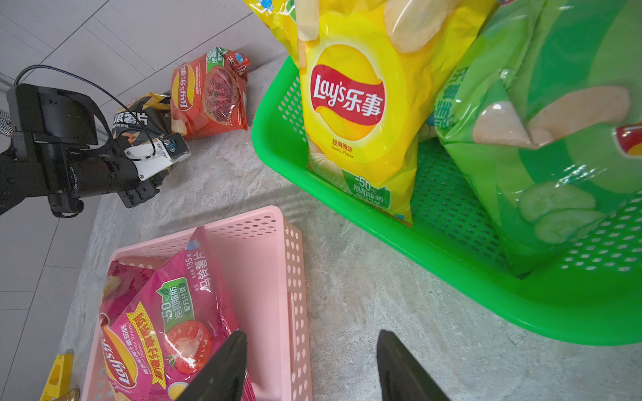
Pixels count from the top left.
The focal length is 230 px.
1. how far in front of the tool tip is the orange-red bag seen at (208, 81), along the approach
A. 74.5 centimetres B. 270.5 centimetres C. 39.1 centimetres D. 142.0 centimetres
C
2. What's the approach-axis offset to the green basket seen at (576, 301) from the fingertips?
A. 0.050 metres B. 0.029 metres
A
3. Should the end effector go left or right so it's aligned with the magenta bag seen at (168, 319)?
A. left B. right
A
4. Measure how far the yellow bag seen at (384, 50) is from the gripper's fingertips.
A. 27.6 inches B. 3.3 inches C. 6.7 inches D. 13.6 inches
C
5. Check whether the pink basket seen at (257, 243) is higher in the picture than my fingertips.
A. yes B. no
A
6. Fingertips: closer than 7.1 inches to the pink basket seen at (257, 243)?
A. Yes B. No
B
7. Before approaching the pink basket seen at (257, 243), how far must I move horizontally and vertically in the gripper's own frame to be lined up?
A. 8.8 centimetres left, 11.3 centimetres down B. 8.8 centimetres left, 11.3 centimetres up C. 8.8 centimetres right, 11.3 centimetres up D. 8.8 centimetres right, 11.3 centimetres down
A
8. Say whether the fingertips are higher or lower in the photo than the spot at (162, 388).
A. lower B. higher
B
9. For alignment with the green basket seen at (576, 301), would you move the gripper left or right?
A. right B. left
A
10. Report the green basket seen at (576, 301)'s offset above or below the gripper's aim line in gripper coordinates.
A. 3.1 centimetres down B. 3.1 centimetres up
A
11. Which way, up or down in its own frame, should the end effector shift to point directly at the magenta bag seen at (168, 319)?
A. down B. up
A
